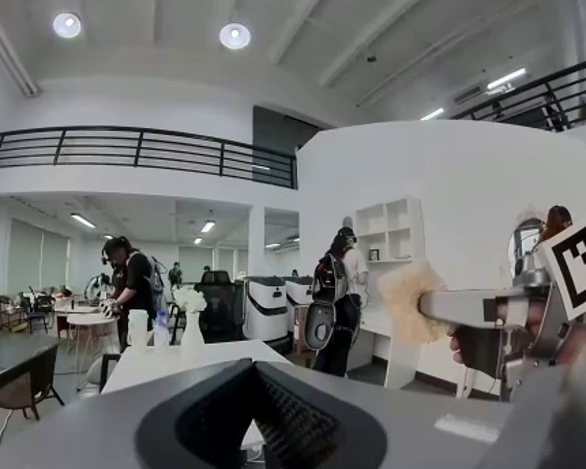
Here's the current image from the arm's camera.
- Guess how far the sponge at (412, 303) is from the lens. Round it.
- about 20cm
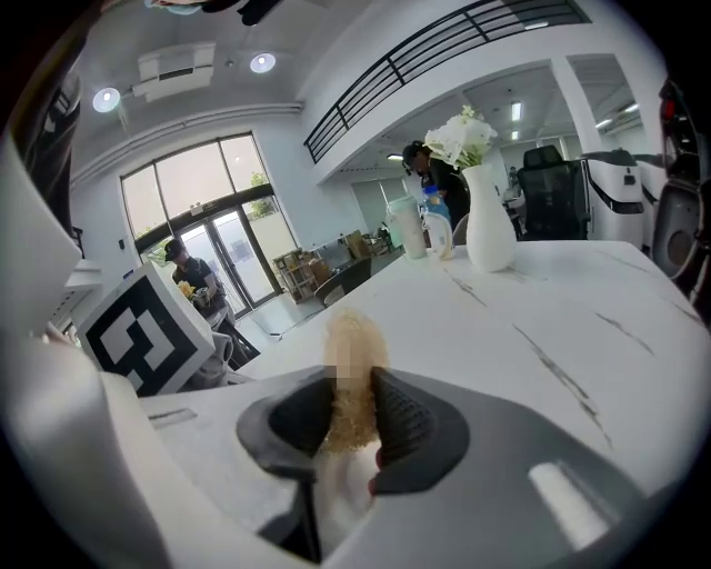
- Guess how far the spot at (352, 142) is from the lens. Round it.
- about 283cm
